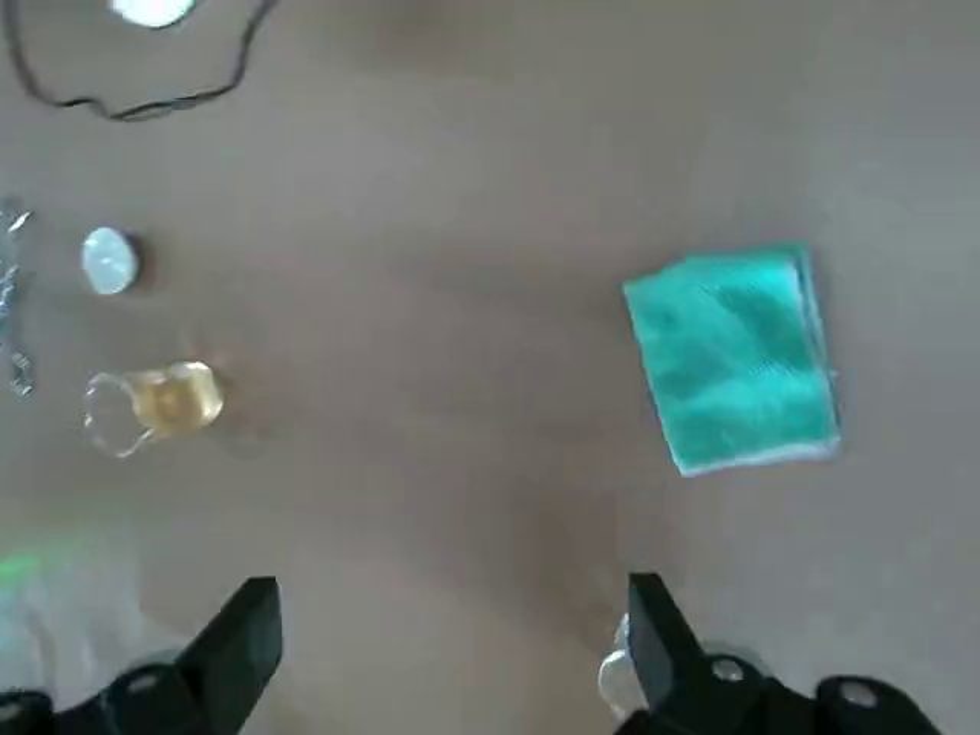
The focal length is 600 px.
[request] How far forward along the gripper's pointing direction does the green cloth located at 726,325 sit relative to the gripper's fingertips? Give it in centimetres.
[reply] 24.5 centimetres
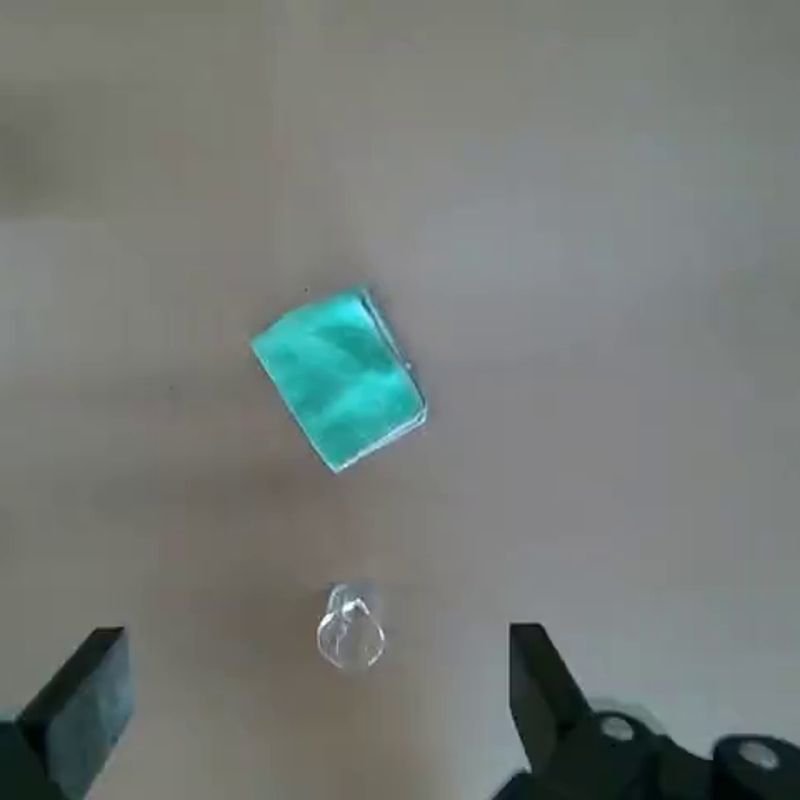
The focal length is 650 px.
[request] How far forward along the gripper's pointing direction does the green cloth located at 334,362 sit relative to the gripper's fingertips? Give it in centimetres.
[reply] 43.9 centimetres
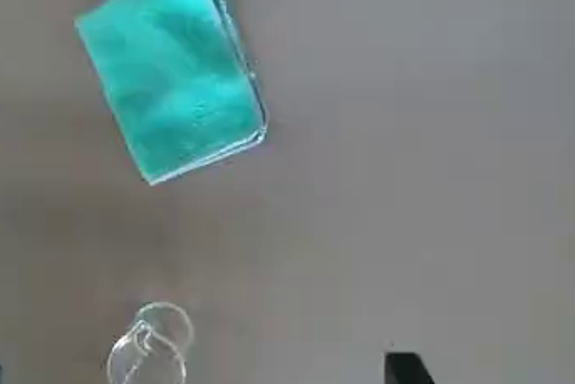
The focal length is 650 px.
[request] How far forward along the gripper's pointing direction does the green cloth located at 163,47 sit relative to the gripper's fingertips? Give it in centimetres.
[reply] 36.1 centimetres
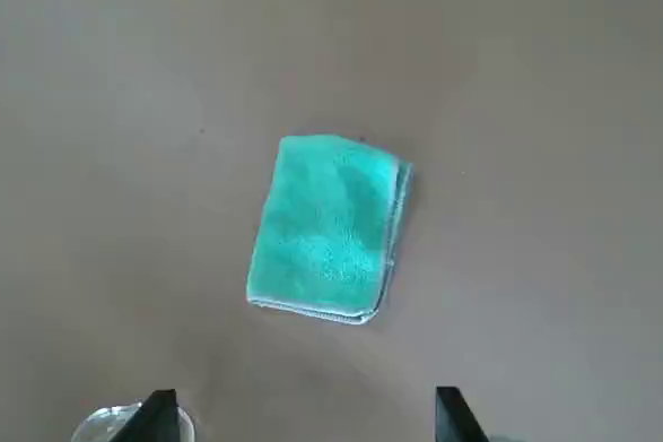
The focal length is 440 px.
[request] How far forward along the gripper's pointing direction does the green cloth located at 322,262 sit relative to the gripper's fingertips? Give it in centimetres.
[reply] 20.2 centimetres
